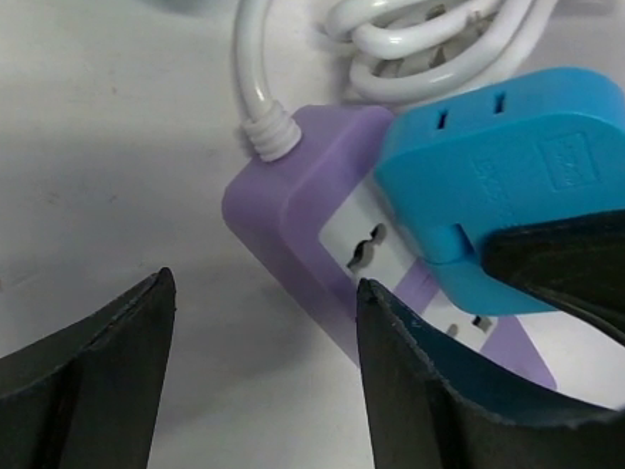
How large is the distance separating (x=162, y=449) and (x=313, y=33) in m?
0.134

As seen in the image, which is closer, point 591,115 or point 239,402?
point 591,115

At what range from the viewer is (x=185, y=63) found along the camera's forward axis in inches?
5.86

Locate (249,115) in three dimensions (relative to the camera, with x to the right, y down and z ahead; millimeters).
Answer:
(-19, -35, 161)

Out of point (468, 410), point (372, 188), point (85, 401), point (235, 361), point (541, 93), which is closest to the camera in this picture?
point (468, 410)

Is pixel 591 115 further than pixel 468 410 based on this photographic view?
Yes

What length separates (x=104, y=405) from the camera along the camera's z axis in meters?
0.095

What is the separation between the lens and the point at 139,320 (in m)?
0.116

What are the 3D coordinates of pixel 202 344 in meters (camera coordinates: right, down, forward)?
(-0.033, 0.033, 0.166)

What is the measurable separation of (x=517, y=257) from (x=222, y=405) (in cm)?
9.9

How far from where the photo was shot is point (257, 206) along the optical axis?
0.143m

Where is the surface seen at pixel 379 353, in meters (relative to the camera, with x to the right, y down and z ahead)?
(0.014, 0.024, 0.114)

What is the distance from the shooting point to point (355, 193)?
14.3 cm

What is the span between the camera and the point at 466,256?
0.463 feet

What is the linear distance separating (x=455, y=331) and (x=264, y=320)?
6.0 centimetres

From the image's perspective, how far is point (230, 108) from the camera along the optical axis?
15.9cm

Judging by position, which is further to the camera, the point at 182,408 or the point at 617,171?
the point at 182,408

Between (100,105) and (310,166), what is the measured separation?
0.056m

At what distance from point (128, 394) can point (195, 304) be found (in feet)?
0.182

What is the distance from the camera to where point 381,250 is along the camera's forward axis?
5.94 inches

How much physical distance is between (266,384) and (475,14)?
13.2 centimetres

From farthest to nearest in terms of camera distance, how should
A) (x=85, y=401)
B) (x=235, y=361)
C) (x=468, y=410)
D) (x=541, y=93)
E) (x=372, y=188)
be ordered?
(x=235, y=361) → (x=372, y=188) → (x=541, y=93) → (x=85, y=401) → (x=468, y=410)

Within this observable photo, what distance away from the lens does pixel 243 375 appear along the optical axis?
176 millimetres
